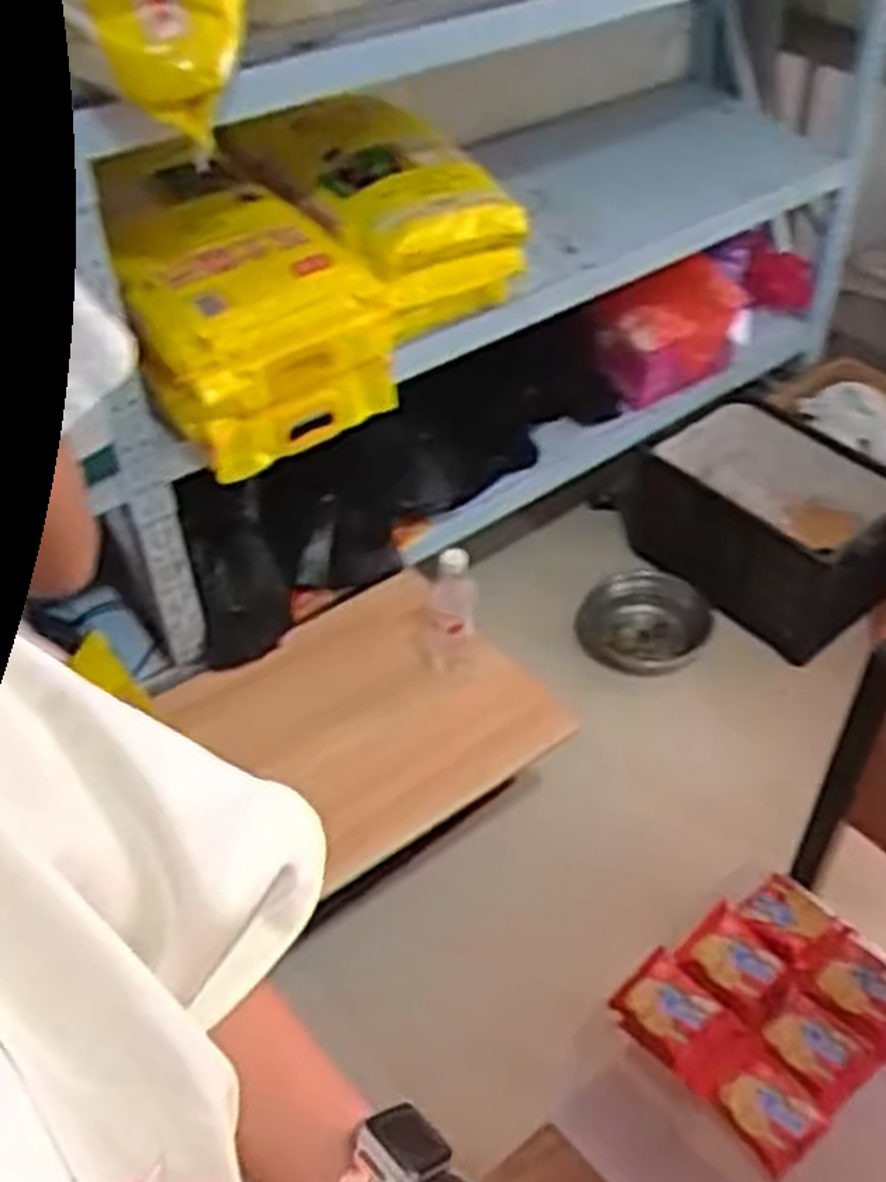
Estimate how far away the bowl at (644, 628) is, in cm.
194.7
